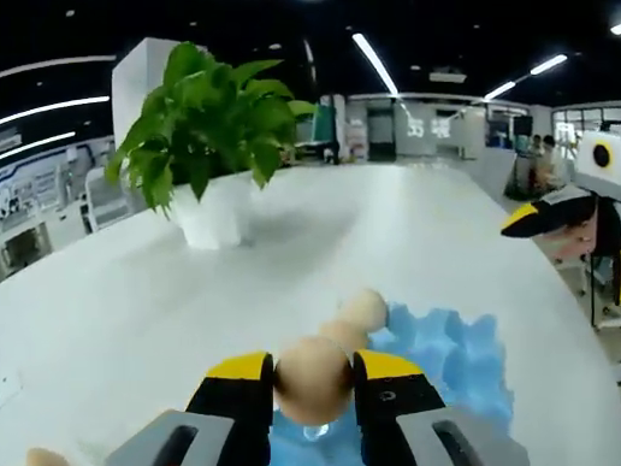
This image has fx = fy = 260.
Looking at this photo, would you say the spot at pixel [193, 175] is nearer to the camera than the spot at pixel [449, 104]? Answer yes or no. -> yes
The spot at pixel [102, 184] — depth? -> approx. 1.832 m
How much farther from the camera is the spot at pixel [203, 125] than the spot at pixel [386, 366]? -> approx. 0.215 m
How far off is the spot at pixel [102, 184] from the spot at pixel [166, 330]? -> approx. 2.511 m
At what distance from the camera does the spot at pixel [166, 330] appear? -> approx. 0.234 m
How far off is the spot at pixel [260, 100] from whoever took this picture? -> approx. 0.350 m
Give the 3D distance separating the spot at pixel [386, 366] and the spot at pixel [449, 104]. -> approx. 6.083 m
